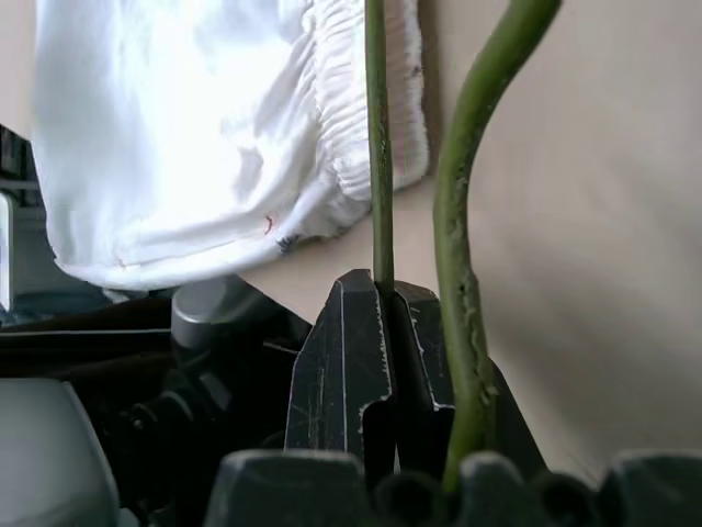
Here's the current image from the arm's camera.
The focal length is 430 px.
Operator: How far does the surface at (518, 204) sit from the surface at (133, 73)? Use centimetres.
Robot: ~22.8 centimetres
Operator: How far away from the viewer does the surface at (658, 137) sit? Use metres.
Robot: Maybe 0.089 metres.
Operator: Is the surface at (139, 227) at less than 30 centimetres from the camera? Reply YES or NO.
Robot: YES
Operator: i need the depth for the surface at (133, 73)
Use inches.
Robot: About 9.5 inches.
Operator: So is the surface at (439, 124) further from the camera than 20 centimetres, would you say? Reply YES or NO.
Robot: NO
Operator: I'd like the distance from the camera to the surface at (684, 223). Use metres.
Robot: Around 0.087 metres.
